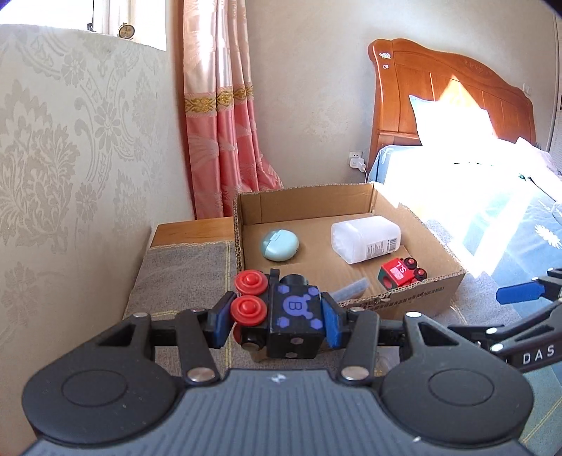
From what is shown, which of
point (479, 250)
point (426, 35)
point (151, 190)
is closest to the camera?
point (151, 190)

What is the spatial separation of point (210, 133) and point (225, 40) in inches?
11.98

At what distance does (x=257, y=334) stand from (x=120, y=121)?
1.239 ft

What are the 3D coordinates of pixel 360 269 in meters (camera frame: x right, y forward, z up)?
(0.111, 0.339, -0.045)

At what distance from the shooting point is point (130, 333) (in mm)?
81

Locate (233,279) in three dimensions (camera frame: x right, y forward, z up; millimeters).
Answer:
(-61, 349, -58)

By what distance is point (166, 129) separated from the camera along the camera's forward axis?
1.913 ft

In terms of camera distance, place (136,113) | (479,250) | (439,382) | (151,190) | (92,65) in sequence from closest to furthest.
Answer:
(439,382)
(92,65)
(136,113)
(151,190)
(479,250)

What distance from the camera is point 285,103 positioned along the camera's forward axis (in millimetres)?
1255

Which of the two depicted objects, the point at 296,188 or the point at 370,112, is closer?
the point at 296,188

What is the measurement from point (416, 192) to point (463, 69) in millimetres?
1077

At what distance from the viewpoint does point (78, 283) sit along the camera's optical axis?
8.26 inches

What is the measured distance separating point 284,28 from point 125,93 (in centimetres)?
111.0

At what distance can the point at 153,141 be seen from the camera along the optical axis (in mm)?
486

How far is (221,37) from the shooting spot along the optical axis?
23.23 inches

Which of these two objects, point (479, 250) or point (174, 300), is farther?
point (479, 250)

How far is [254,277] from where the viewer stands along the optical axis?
0.475 ft

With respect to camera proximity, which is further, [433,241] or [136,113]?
[136,113]

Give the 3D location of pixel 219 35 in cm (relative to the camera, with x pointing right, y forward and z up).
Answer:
(-17.3, 58.2, 58.8)

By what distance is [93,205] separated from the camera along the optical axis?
25.7 centimetres

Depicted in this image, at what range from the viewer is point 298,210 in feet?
1.447

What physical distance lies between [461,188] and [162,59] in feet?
3.680

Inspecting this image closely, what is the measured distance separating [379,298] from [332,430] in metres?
0.201
